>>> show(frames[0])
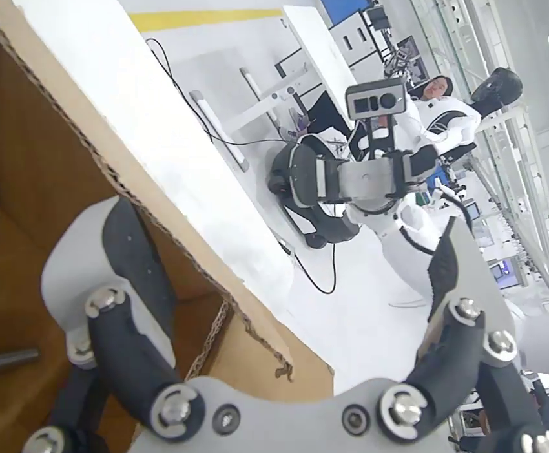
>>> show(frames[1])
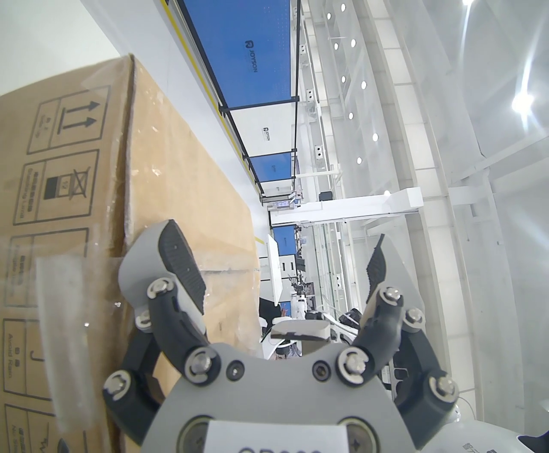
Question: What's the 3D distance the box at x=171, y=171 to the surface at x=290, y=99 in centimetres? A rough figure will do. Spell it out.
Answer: Three hundred twenty-four centimetres.

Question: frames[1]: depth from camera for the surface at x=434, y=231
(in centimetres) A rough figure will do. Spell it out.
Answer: Four hundred seventy-two centimetres.

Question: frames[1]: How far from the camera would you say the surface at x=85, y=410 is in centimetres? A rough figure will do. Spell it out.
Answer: Seven centimetres.

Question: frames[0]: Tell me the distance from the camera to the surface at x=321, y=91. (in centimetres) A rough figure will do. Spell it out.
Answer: Two hundred seventy-three centimetres.

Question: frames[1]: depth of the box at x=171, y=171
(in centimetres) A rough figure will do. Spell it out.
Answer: Thirteen centimetres.

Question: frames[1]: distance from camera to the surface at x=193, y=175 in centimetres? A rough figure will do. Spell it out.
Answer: Seventeen centimetres.

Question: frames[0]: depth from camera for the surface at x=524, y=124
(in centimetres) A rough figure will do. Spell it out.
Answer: Five hundred thirty-seven centimetres.

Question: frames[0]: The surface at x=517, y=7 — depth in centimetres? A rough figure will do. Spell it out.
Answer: Four hundred eighty centimetres.

